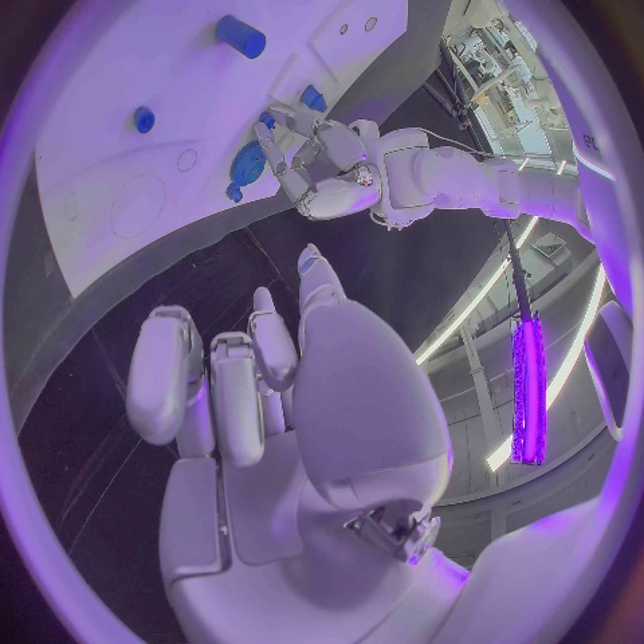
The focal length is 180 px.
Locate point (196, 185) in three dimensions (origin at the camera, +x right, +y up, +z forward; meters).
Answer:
(-0.146, 0.134, 0.172)

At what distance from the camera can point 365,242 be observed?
82.6 cm

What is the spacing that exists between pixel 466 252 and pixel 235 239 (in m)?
1.241

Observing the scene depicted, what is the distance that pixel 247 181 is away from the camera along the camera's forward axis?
0.225 m

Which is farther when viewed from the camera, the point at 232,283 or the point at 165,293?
the point at 232,283

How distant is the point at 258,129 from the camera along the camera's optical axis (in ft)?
0.545

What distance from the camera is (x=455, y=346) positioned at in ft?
8.510

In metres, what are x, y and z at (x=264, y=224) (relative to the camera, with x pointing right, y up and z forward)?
(-0.240, 0.372, 0.803)

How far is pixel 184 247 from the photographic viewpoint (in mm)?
241

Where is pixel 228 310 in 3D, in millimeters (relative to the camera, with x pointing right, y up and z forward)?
(-384, 39, 754)

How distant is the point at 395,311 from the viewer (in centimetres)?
100.2

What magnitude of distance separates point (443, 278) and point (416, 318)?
0.847ft

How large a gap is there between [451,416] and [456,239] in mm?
2514

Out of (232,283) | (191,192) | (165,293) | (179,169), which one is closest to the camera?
(179,169)

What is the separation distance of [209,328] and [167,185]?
2.125 feet

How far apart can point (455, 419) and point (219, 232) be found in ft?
10.664

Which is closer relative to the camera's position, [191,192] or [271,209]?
[191,192]

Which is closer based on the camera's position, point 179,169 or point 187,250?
point 179,169

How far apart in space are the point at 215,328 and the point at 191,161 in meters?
0.663

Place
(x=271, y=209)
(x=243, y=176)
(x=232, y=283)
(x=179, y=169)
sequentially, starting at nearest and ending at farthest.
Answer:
(x=179, y=169) → (x=243, y=176) → (x=271, y=209) → (x=232, y=283)

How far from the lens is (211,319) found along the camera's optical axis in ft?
2.292

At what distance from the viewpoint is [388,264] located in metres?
0.873

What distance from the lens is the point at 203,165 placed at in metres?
0.157
